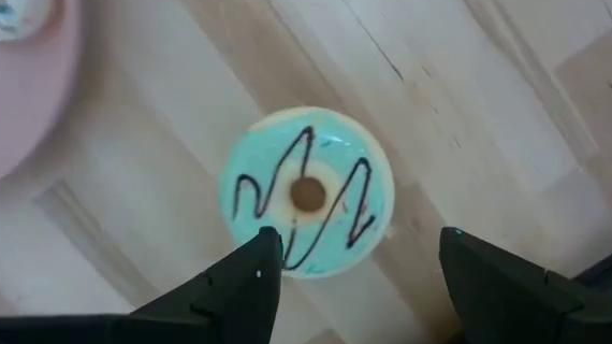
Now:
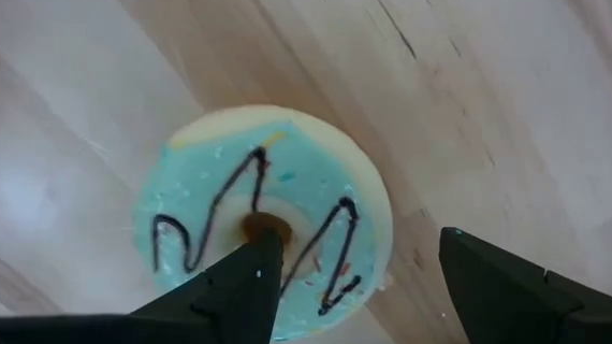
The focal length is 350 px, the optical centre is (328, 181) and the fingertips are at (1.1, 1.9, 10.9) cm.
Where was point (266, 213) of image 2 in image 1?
[309, 177]
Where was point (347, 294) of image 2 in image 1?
[366, 229]
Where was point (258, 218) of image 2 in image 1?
[303, 182]
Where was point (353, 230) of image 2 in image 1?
[369, 180]
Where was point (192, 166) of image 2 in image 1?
[266, 140]
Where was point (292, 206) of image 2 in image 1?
[328, 166]
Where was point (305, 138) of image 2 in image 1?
[336, 120]
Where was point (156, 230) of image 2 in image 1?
[238, 186]
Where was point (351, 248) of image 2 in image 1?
[367, 194]
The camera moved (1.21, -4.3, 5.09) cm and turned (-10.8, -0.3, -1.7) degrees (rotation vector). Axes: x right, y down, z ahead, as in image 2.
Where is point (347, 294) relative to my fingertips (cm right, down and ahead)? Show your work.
Same point in image 1: (366, 229)
Lens distortion: small
Corrected for the turn = (366, 229) rotated by (10.8, 0.3, 1.7) degrees = (367, 164)
Shift in y = 164 - 294 = -130 px
Pixels from centre = 164 - 181 = -17 px
Depth = (focal length * move down - pixels from centre * move ahead) / shift = (350 * (-4.3) - (-17) * 5.09) / (-130) = (-1505 - (-86.53)) / (-130) = -1418.47 / (-130) = 10.9 cm
Right of the camera = (x - centre x) * depth / focal length = (347 - 328) * 10.9 / 350 = 0.6 cm
Down from the camera = (y - centre y) * depth / focal length = (294 - 181) * 10.9 / 350 = 3.5 cm
Offset = (right, down, depth) - fingertips = (0.6, 3.5, 10.9) - (1.1, 1.9, 10.9) = (-0.5, 1.6, 0.0) cm
Between the fingers? maybe
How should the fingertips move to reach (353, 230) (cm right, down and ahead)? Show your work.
Same point in image 1: (369, 180)
Lens distortion: small
Corrected for the turn = (369, 180) rotated by (10.8, 0.3, 1.7) degrees = (373, 114)
Shift in y = 114 - 230 = -116 px
Pixels from centre = 114 - 181 = -67 px
Depth = (focal length * move down - pixels from centre * move ahead) / shift = (350 * (-4.3) - (-67) * 5.09) / (-116) = (-1505 - (-341.03)) / (-116) = -1163.97 / (-116) = 10.0 cm
Right of the camera = (x - centre x) * depth / focal length = (353 - 328) * 10.0 / 350 = 0.7 cm
Down from the camera = (y - centre y) * depth / focal length = (230 - 181) * 10.0 / 350 = 1.4 cm
Offset = (right, down, depth) - fingertips = (0.7, 1.4, 10.0) - (1.1, 1.9, 10.9) = (-0.4, -0.5, -0.9) cm
Between the fingers? yes
